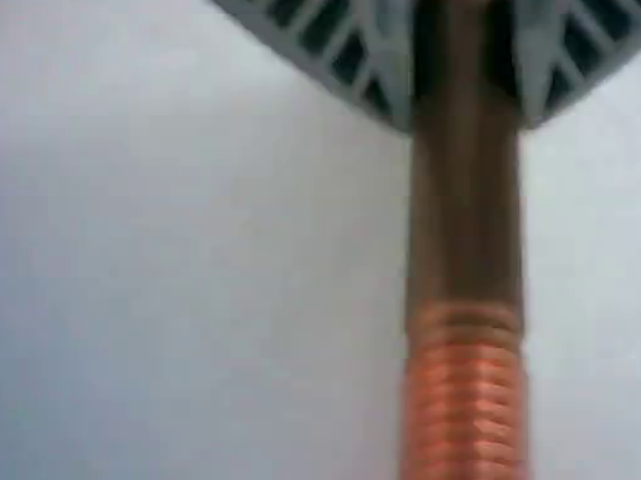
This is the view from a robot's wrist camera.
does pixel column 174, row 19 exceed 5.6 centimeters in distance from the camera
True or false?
true
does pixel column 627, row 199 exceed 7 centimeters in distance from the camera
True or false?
true
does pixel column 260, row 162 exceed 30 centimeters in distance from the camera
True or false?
false
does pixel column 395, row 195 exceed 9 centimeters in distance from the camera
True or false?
true
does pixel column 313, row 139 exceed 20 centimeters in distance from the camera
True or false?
false
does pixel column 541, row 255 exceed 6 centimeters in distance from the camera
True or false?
true
